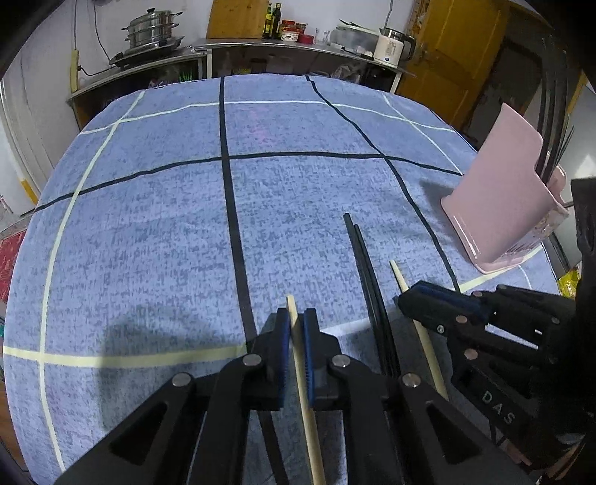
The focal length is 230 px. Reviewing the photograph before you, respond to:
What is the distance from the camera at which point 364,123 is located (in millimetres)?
273

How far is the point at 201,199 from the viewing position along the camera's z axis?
158mm

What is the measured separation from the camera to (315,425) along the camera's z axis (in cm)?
9.6

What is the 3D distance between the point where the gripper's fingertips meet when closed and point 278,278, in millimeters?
25

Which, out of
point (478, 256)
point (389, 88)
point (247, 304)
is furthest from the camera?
point (389, 88)

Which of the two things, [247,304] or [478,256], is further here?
[478,256]

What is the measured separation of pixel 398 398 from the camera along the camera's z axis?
0.199 ft

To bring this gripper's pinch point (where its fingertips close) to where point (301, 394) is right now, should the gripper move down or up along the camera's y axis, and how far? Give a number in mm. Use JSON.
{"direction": "down", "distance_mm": 37}

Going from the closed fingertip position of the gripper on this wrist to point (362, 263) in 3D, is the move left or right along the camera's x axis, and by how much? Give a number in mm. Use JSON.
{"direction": "right", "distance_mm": 46}

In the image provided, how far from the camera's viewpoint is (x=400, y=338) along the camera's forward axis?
0.419 feet

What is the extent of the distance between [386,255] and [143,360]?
17.2 centimetres

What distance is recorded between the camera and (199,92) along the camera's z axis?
274mm

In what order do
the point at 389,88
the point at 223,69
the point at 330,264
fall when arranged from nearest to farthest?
the point at 330,264
the point at 223,69
the point at 389,88

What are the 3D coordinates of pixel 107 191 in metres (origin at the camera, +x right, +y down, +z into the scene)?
(-0.169, -0.059, 0.149)

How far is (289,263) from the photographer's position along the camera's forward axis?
5.64 inches

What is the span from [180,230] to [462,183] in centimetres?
26.0

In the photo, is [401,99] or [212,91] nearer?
[212,91]

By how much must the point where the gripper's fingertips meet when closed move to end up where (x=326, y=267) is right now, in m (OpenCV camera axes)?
(0.020, -0.028, 0.016)

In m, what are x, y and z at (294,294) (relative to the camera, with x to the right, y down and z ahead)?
(0.000, 0.023, 0.134)

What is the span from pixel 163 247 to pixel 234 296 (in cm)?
6.0

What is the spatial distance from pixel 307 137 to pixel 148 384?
0.839ft

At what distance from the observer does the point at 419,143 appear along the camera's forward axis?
28.4 cm

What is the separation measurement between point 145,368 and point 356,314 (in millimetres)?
127

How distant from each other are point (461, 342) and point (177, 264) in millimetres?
165

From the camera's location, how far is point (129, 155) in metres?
0.18

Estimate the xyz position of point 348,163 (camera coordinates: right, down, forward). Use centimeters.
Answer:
(5.3, -9.1, 20.7)

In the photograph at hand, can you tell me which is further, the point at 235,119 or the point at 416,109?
the point at 416,109
